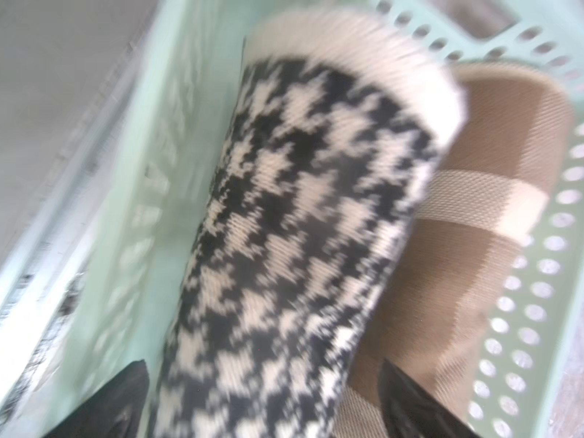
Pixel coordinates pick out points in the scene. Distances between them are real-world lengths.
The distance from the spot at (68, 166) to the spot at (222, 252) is 11.1 cm.
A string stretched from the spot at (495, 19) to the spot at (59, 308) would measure 28.1 cm.
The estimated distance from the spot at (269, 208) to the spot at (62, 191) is 12.6 cm.
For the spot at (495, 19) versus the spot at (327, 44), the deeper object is the spot at (495, 19).
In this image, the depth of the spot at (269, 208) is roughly 8.4 cm.
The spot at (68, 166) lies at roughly 12.3 cm from the camera.
